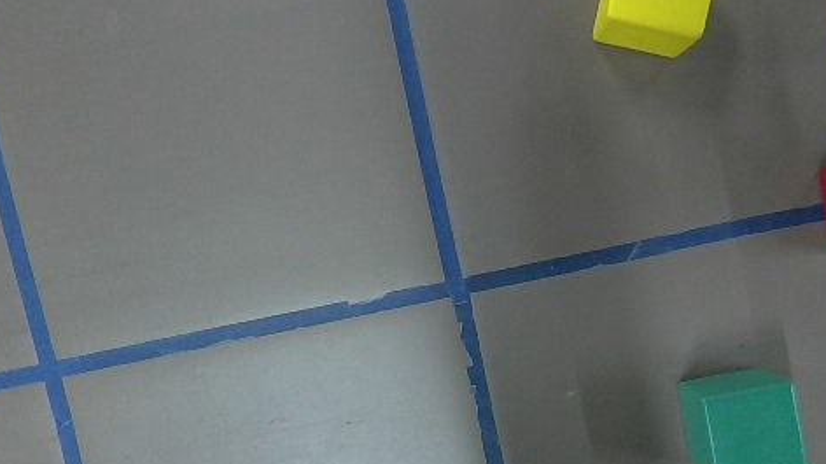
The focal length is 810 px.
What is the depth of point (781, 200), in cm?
46.1
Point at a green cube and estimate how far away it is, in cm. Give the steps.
Pixel: (739, 414)
Edges: (686, 437), (798, 416)
Span in pixels = √((798 - 686)² + (437 - 416)²) = 114 px
Physical span ≈ 6.1 cm
Depth = focal length · physical span / span in pixels = 810 · 6.1 / 114 = 43.3 cm
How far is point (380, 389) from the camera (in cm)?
46.9
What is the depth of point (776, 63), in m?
0.454
